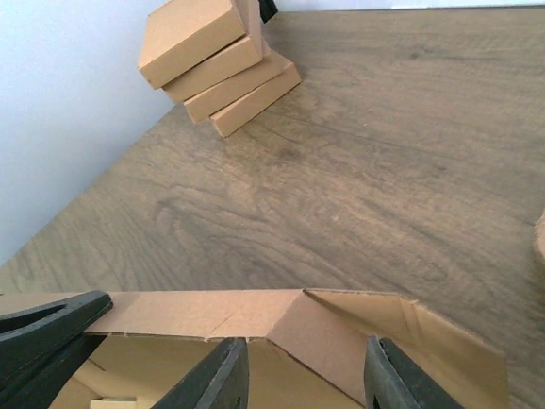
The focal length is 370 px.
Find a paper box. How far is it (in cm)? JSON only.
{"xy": [229, 118], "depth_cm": 49.6}
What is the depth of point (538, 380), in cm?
20.6
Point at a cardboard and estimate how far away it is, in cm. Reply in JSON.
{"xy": [187, 30], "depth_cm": 42.8}
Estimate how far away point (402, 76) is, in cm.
42.7
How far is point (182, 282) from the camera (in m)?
0.378
